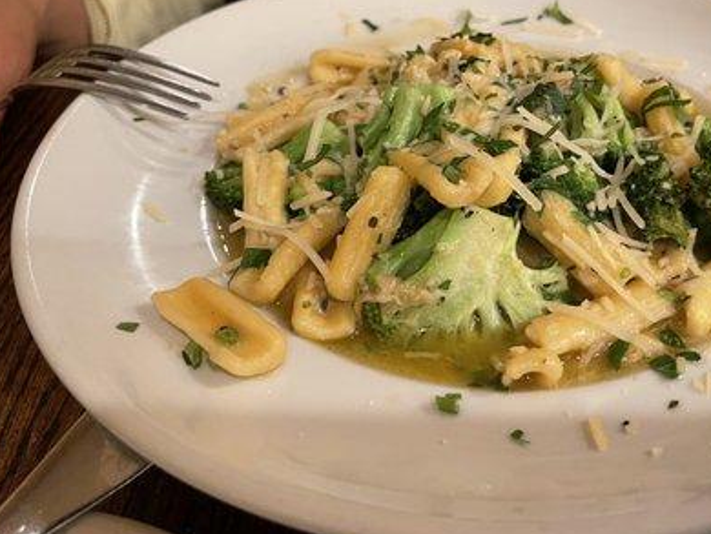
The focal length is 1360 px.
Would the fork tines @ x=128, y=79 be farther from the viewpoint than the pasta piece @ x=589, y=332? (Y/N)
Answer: Y.
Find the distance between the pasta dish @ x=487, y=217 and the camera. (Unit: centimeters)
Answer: About 37.6 centimeters.
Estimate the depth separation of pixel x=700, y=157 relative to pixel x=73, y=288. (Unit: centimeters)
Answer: About 5.8 centimeters.
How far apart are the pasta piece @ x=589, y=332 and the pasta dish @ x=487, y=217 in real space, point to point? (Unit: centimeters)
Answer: About 4.3 centimeters.
